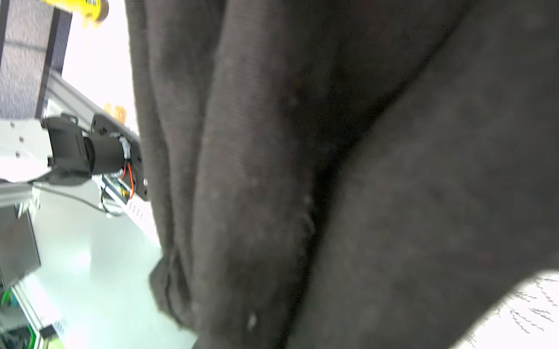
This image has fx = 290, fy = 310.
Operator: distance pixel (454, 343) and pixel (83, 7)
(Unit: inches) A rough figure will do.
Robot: approx 24in
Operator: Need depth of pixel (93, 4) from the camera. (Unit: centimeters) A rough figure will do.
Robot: Roughly 45cm from the viewpoint.
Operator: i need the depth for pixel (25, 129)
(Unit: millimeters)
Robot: Roughly 327mm from the viewpoint.
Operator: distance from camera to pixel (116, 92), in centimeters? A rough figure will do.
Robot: About 48cm.
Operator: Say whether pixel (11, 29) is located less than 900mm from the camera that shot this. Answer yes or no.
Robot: Yes
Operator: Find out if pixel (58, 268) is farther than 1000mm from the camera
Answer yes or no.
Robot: No
